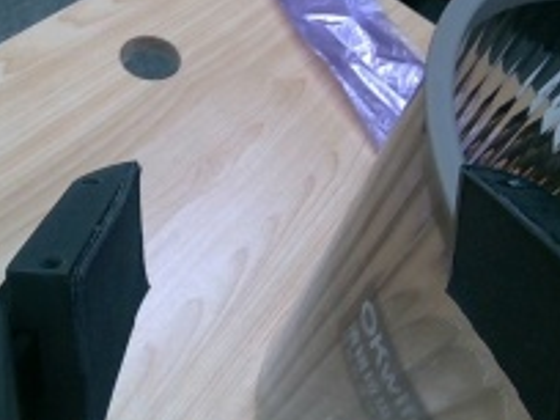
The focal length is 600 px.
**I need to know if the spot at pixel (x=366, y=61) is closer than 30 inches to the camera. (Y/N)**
Y.

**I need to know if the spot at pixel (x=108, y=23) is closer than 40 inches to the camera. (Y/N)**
Y.

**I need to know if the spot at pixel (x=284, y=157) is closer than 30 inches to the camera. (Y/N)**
Y.

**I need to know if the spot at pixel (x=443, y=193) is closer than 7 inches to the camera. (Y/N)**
Y.

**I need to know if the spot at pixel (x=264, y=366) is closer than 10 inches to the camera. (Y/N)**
N.

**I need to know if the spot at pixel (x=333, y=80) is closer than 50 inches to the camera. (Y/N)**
Y.

